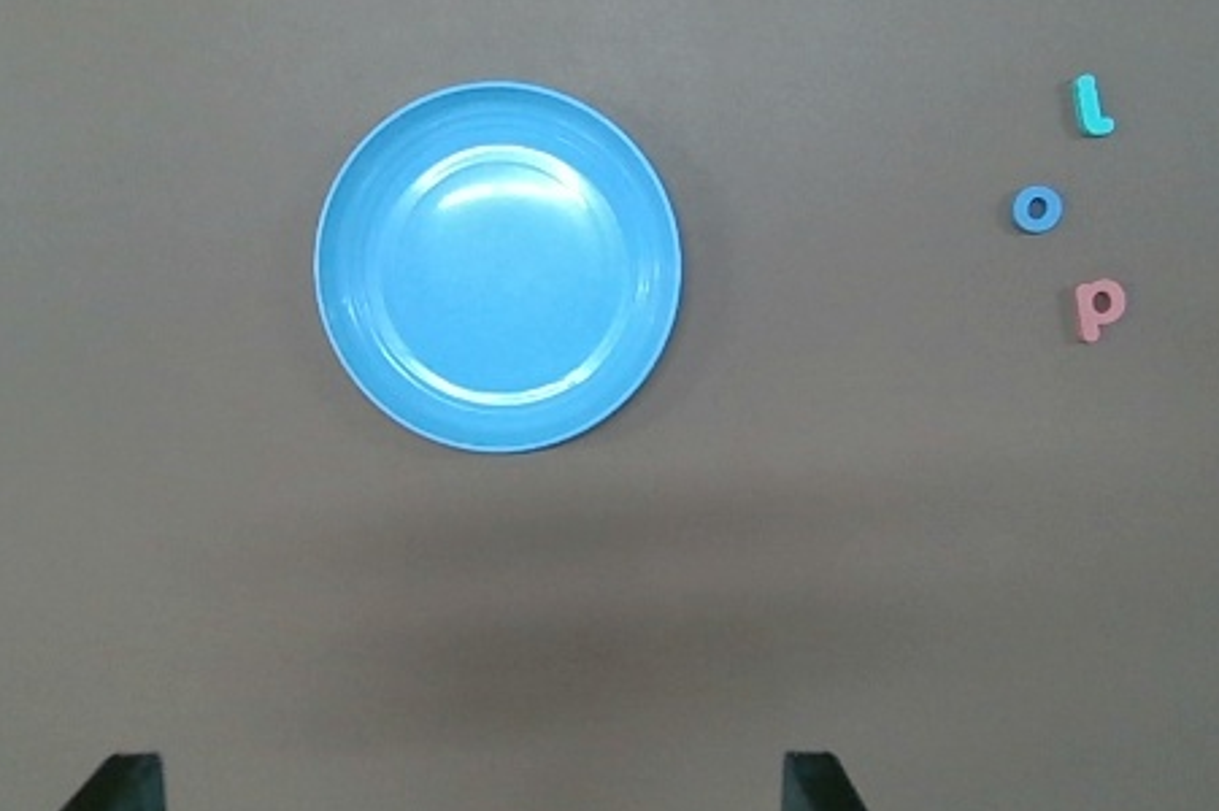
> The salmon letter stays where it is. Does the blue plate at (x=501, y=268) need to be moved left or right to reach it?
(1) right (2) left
1
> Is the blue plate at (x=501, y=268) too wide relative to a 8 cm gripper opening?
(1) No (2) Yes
2
